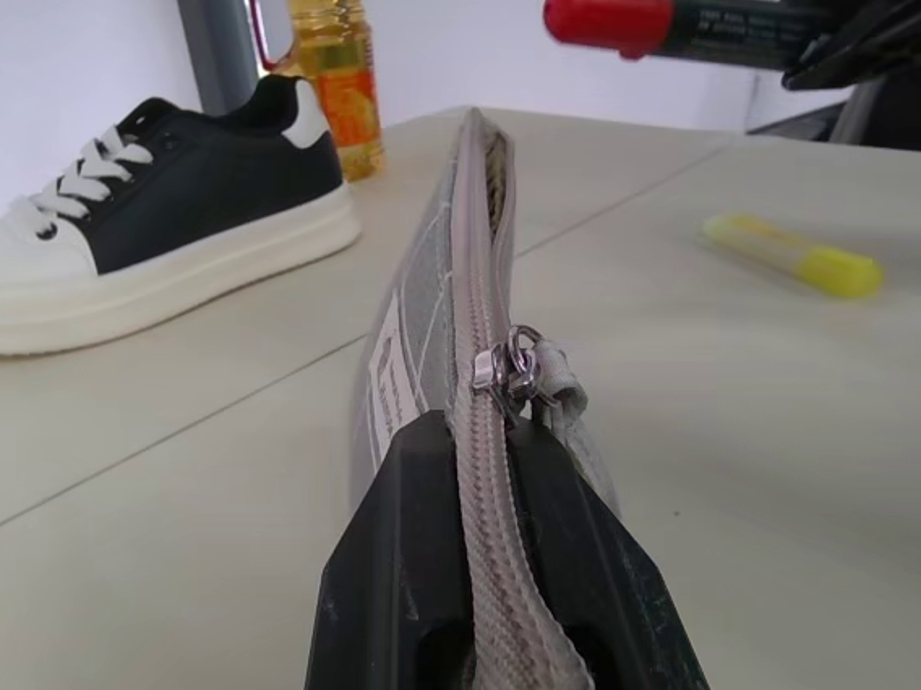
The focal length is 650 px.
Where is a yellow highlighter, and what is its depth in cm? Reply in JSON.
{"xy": [847, 276], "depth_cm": 32.7}
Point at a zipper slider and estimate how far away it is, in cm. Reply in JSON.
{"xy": [508, 373], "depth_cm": 8.0}
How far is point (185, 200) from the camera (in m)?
0.354
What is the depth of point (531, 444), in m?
0.075
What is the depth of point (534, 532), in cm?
6.4
